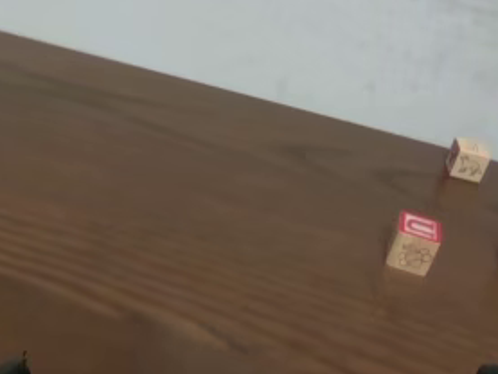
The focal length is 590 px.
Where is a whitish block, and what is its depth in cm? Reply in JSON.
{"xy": [417, 240], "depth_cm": 40.5}
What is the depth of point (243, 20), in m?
0.585
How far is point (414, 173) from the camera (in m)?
0.549
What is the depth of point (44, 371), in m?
0.291
